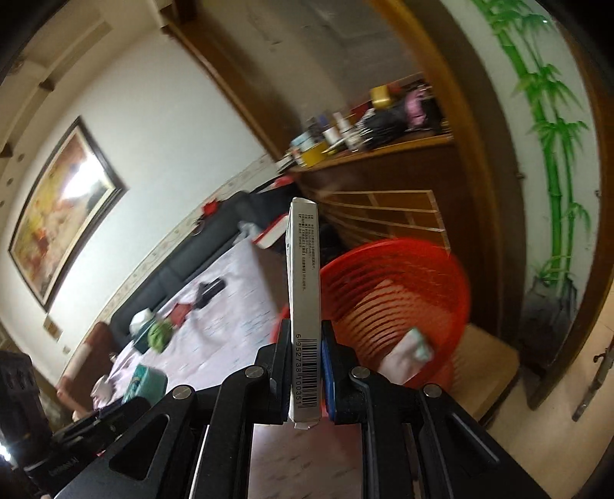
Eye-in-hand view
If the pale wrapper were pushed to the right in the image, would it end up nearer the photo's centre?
no
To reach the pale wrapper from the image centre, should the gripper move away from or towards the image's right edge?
towards
